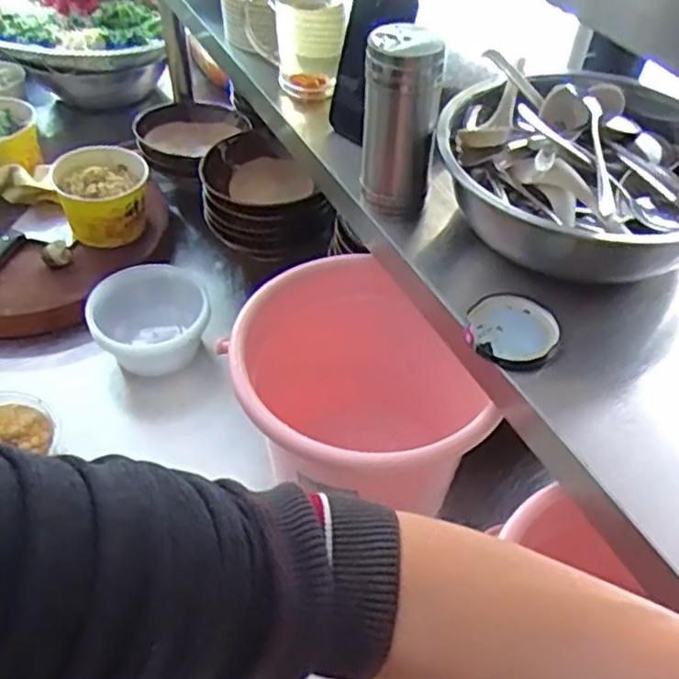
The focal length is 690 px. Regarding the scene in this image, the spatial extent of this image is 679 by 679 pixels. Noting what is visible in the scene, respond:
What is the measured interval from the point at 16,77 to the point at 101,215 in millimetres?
405

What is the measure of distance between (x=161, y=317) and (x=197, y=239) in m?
0.16

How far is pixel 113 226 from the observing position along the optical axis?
0.94m

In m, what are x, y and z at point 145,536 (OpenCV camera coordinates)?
(-0.060, 0.061, 0.214)

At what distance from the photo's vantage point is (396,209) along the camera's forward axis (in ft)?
2.11

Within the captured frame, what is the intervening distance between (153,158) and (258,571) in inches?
37.74

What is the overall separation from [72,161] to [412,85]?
573mm

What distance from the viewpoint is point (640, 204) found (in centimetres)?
59.4

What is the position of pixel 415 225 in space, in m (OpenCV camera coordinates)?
(0.071, -0.108, 0.652)

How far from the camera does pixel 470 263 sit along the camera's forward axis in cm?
66.4

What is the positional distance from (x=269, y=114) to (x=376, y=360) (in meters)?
0.54

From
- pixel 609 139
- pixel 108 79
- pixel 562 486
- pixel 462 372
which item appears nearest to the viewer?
pixel 562 486

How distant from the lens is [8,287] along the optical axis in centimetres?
90.3

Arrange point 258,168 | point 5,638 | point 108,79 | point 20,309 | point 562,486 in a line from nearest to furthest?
1. point 5,638
2. point 562,486
3. point 20,309
4. point 258,168
5. point 108,79

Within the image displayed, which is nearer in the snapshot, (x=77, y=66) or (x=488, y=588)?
(x=488, y=588)

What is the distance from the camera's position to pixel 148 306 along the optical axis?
947 mm

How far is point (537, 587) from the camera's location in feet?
0.86

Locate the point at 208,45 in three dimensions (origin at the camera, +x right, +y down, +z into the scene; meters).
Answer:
(-0.207, -0.464, 1.091)

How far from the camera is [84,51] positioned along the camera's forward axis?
3.499ft

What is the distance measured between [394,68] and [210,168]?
0.47 m

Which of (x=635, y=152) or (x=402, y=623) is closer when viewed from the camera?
(x=402, y=623)

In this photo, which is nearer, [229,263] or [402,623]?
[402,623]

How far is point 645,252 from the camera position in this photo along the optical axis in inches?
21.44
